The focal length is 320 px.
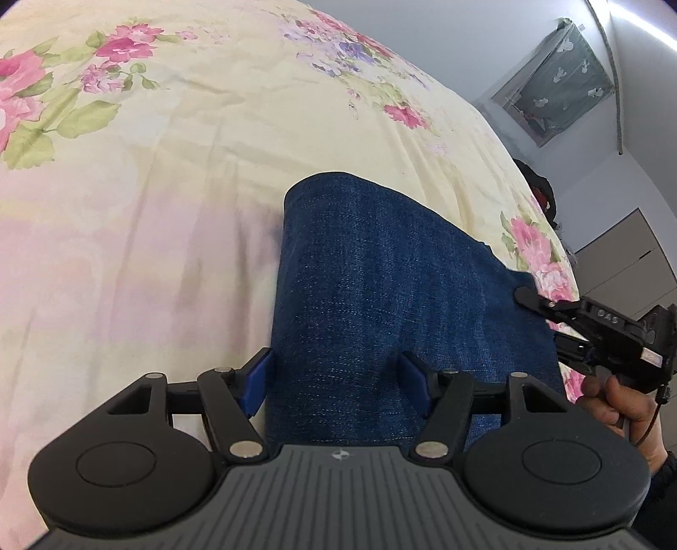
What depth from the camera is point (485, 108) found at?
2.02m

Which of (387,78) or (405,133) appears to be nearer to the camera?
(405,133)

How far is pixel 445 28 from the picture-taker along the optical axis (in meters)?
1.44

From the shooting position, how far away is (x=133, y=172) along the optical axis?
0.568 ft

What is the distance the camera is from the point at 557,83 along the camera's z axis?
1722 millimetres

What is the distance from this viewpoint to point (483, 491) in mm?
45

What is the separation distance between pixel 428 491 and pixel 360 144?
1.156ft

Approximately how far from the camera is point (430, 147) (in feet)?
1.44

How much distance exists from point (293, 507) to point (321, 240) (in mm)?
137

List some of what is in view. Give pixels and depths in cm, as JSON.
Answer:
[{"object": "floral bed", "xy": [169, 211], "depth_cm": 17.9}, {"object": "pants", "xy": [381, 305], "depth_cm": 15.8}]

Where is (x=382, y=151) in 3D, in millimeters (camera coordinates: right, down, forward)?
(53, -158, 358)

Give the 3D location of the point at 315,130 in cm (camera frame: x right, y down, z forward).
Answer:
(-2.5, -16.1, 30.8)

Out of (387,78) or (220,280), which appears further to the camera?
(387,78)

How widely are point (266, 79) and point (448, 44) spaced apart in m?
1.99

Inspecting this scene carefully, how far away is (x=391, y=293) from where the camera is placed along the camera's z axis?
16.5cm

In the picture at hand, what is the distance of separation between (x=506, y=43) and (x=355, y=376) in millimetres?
2492

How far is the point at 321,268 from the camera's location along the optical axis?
0.16 meters

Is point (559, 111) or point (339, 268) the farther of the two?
point (559, 111)
